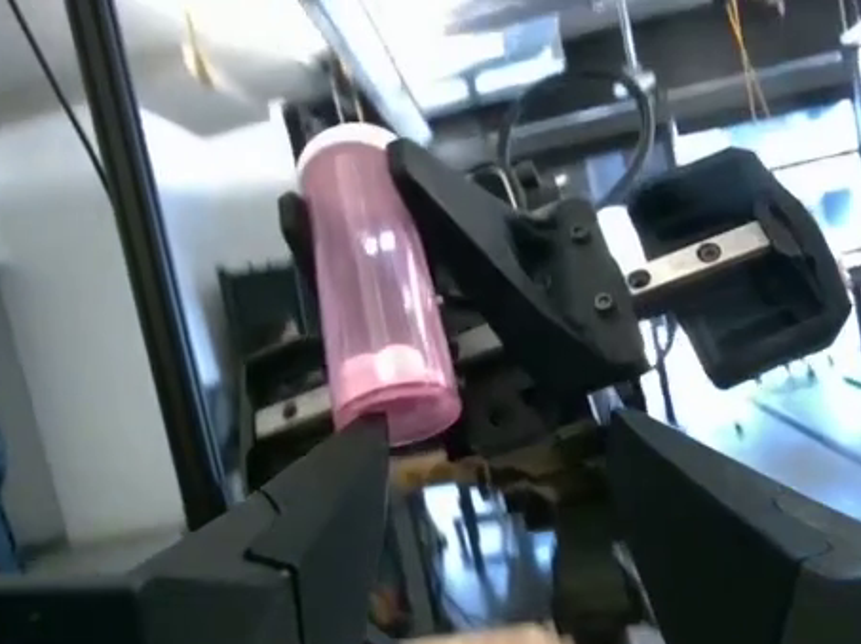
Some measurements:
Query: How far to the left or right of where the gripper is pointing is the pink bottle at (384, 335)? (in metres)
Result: 0.02m to the left.
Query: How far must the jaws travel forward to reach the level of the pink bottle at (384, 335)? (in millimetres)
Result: Roughly 5mm.
